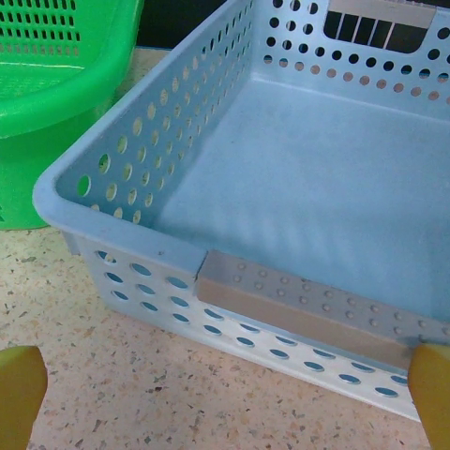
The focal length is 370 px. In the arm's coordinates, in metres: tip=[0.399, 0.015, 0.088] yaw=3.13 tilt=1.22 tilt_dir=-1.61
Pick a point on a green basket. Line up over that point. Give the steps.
Green basket: at (20, 74)
Going straight down, the gripper lands at: (210, 443)
Error right in the image ≈ -0.174 m
Error up in the image ≈ 0.280 m
Image right, in the arm's axes = (cos(yaw), sin(yaw)) = (cos(3.13), sin(3.13)) = (-1.000, 0.012)
Image up, in the arm's axes = (-sin(yaw), cos(yaw)) = (-0.012, -1.000)
Move = error right · image right + error up · image up = -0.174 · (-1.000, 0.012) + 0.280 · (-0.012, -1.000) = (0.171, -0.282) m
Target = tip + move = (0.399, 0.015) + (0.171, -0.282) = (0.570, -0.267) m
Length of the move = √(0.171² + (-0.282)²) = 0.330 m
Already lined up (within 0.02 m)? 0.330 ≥ 0.02, so no
